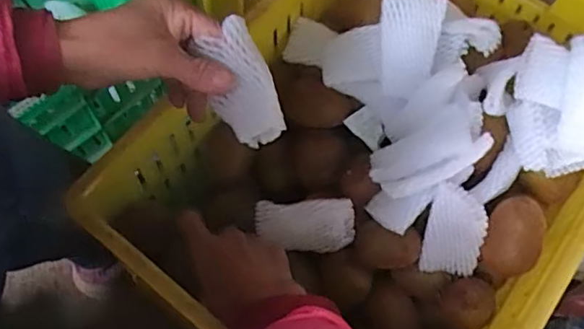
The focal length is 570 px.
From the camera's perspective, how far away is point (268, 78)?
402 millimetres

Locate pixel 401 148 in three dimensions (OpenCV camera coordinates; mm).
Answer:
(96, -14, 498)

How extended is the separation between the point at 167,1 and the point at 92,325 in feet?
1.630

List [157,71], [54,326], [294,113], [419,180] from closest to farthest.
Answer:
[157,71]
[419,180]
[294,113]
[54,326]

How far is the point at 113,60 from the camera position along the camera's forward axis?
1.246ft

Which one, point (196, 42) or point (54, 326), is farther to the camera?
point (54, 326)

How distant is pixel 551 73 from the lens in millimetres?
475

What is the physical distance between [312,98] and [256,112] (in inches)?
6.08

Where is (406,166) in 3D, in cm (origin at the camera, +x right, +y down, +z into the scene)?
(9.6, 0.1, 47.8)

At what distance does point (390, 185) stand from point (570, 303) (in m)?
0.284

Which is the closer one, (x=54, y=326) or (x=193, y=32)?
(x=193, y=32)

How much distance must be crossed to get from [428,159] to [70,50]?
0.284 meters

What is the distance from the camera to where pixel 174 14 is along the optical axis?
393 millimetres

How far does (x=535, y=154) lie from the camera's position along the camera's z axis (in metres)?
0.491

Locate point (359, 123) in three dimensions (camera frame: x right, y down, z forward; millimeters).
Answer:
(66, -40, 561)

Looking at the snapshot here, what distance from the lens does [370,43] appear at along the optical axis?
1.753 ft

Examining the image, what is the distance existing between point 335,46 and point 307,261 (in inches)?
8.30

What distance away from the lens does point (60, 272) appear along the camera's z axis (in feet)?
2.311

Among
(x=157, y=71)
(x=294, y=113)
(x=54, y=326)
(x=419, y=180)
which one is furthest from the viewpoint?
(x=54, y=326)

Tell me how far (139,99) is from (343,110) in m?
0.260

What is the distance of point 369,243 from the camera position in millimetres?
529

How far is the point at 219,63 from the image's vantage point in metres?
0.406

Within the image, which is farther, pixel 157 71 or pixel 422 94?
pixel 422 94
